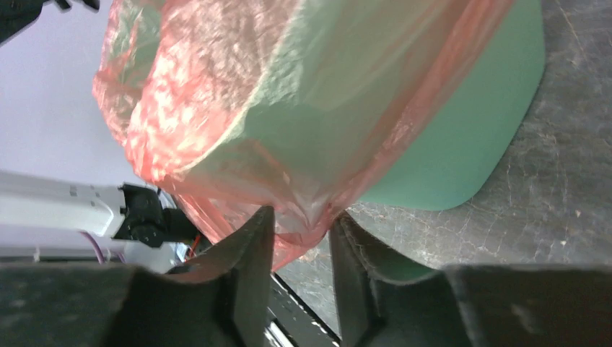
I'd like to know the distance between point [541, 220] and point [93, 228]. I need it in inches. 20.9
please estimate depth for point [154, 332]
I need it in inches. 1.4
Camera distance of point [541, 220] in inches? 9.6
